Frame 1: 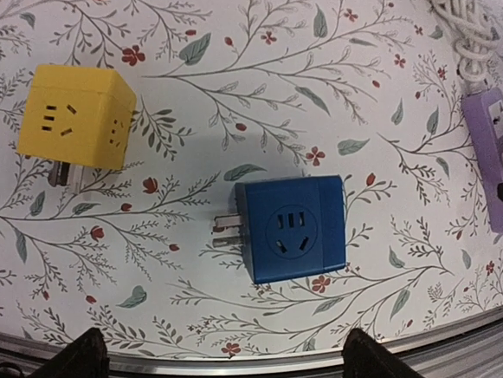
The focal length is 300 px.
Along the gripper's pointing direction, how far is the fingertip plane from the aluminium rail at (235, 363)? Close to 8.6 cm.
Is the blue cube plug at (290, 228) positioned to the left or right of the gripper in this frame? I'd say right.
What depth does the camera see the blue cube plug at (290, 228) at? Around 16.3 cm.
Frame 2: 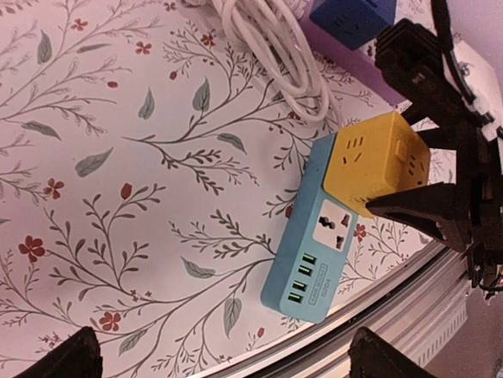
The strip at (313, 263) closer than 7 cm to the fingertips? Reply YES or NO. NO
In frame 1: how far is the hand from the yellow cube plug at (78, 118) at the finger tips The gap is 14.2 cm.
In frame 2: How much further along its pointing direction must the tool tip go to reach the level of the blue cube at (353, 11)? 19.2 cm.
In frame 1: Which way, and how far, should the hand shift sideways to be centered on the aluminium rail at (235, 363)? My estimate is 1.0 cm right.
